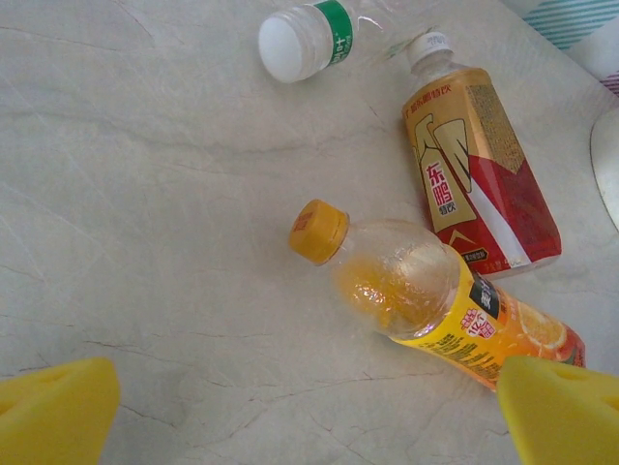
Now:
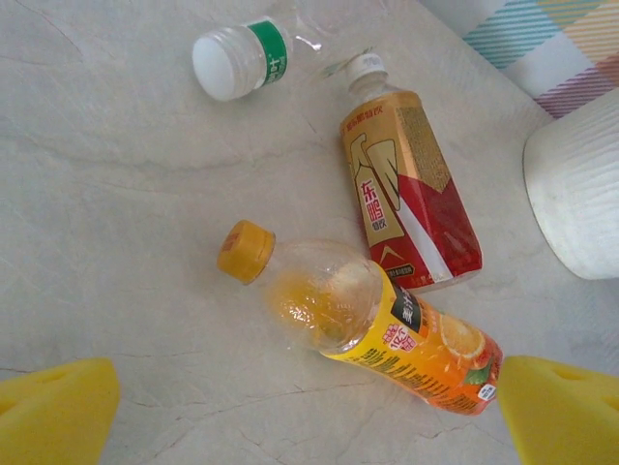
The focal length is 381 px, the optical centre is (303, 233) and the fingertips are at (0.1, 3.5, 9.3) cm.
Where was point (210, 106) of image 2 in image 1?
[274, 90]
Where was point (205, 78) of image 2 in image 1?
[271, 60]
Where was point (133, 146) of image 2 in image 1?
[203, 129]
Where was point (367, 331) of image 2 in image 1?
[444, 316]
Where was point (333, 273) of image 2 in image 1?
[410, 254]
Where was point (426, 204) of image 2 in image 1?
[499, 186]
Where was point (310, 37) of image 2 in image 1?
[376, 15]
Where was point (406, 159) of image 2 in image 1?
[477, 139]
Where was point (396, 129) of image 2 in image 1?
[465, 107]
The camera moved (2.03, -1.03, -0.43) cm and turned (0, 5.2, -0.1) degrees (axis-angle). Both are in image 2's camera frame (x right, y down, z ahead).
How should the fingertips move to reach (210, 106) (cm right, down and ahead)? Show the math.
Match in image 1: (274, 90)
Lens distortion: small
With the camera's turn undone = (274, 90) rotated by (0, -5.2, 0.1) degrees = (239, 88)
Parallax in x = 239 - 210 = 29 px
Pixels from centre = 239 - 303 = -64 px
Depth = (focal length * move right - pixels from centre * move ahead) / parallax = (381 * 2.03 - (-64) * (-0.43)) / 29 = (773.43 - 27.52) / 29 = 745.91 / 29 = 25.7 cm
Right of the camera = (x - centre x) * depth / focal length = (210 - 303) * 25.7 / 381 = -6.3 cm
Down from the camera = (y - centre y) * depth / focal length = (106 - 233) * 25.7 / 381 = -8.6 cm
From the fingertips = (right, down, depth) - fingertips = (-6.3, -8.6, 25.7) - (0.1, 3.5, 9.3) = (-6.4, -12.1, 16.4) cm
Would the fingertips close on that exact spot? no
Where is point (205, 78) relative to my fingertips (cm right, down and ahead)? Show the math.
Match in image 1: (271, 60)
Lens distortion: small
With the camera's turn undone = (271, 60) rotated by (0, -5.2, 0.1) degrees = (236, 58)
Parallax in x = 236 - 205 = 31 px
Pixels from centre = 236 - 303 = -67 px
Depth = (focal length * move right - pixels from centre * move ahead) / parallax = (381 * 2.03 - (-67) * (-0.43)) / 31 = (773.43 - 28.81) / 31 = 744.62 / 31 = 24.0 cm
Right of the camera = (x - centre x) * depth / focal length = (205 - 303) * 24.0 / 381 = -6.2 cm
Down from the camera = (y - centre y) * depth / focal length = (78 - 233) * 24.0 / 381 = -9.8 cm
From the fingertips = (right, down, depth) - fingertips = (-6.2, -9.8, 24.0) - (0.1, 3.5, 9.3) = (-6.3, -13.3, 14.7) cm
Would the fingertips close on that exact spot? no
